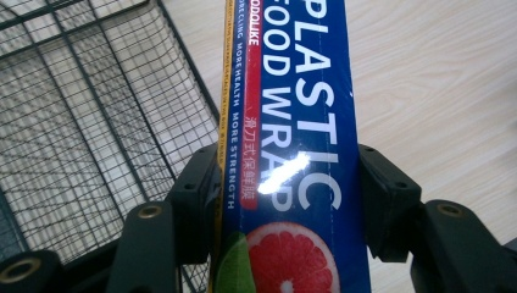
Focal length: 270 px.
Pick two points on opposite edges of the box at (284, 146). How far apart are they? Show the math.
Actual size ~ 4.8 cm
Edge pixels: (218, 146), (356, 146)
Size in the image = 356 - 218 = 138 px
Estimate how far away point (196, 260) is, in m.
0.076
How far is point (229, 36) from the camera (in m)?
0.101
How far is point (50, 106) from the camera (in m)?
0.307
